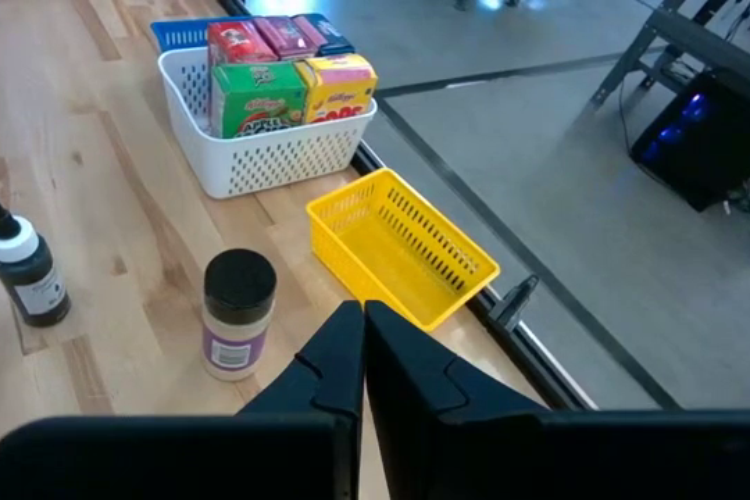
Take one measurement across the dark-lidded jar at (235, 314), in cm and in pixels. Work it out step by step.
Physical span ≈ 4.3 cm
Edges: (203, 313), (269, 316)
Apparent span = sqrt((269 - 203)^2 + (316 - 313)^2) = 66 px
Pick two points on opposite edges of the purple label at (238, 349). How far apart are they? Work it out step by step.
Physical span ≈ 4.1 cm
Edges: (203, 348), (262, 350)
Apparent span = sqrt((262 - 203)^2 + (350 - 348)^2) = 59 px
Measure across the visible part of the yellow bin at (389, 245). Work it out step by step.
Physical span ≈ 16.2 cm
Edges: (329, 194), (457, 307)
Apparent span = sqrt((457 - 329)^2 + (307 - 194)^2) = 171 px
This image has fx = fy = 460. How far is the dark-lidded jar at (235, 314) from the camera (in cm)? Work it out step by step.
Distance = focal length * physical span / apparent span = 460 * 4.3 / 66 = 30.0 cm
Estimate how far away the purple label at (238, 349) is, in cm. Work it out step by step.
Distance = focal length * physical span / apparent span = 460 * 4.1 / 59 = 32.0 cm
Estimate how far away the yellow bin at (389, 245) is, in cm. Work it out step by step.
Distance = focal length * physical span / apparent span = 460 * 16.2 / 171 = 43.6 cm
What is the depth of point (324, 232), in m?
0.399
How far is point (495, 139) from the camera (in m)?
2.180
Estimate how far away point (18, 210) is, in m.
0.402
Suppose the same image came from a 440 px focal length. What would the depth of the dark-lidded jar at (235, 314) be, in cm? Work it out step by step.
Distance = focal length * physical span / apparent span = 440 * 4.3 / 66 = 28.7 cm
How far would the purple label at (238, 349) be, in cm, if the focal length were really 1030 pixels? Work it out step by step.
Distance = focal length * physical span / apparent span = 1030 * 4.1 / 59 = 71.6 cm
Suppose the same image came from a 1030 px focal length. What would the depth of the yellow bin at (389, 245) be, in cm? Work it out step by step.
Distance = focal length * physical span / apparent span = 1030 * 16.2 / 171 = 97.6 cm
